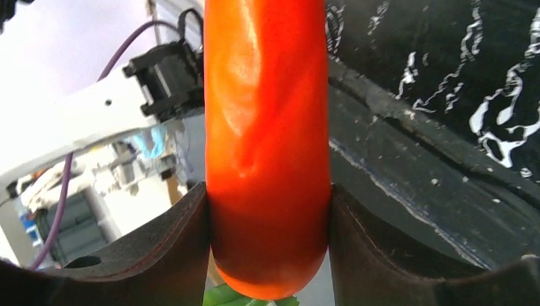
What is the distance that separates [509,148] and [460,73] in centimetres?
6.2

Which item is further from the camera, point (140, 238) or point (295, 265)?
point (295, 265)

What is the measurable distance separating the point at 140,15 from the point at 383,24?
1.811ft

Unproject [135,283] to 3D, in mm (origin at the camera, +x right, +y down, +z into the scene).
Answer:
(-22, 21, 63)

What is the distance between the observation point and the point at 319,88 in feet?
0.371

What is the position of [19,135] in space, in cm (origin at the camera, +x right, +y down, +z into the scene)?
(-25.1, -1.7, 38.4)

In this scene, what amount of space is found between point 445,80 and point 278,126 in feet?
0.719

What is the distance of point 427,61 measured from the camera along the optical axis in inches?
11.32

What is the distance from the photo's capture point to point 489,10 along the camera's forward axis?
236 millimetres

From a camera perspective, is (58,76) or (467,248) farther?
(58,76)

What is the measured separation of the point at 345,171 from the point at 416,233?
98mm

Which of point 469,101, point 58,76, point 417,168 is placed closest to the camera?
point 469,101

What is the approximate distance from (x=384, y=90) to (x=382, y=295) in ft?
0.952

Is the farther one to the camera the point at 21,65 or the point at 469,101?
the point at 21,65

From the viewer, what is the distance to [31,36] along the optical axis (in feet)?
2.041

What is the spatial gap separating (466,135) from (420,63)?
65 mm

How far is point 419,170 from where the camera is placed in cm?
34.0

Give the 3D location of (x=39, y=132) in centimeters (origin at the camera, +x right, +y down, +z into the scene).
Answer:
(-23.4, -2.1, 38.8)

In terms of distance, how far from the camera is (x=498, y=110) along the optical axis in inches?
10.17

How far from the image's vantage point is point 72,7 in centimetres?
63.6

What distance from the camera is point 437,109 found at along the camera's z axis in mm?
297

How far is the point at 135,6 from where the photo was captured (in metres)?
0.700

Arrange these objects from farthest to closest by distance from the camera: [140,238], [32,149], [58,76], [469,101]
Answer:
[58,76]
[32,149]
[469,101]
[140,238]
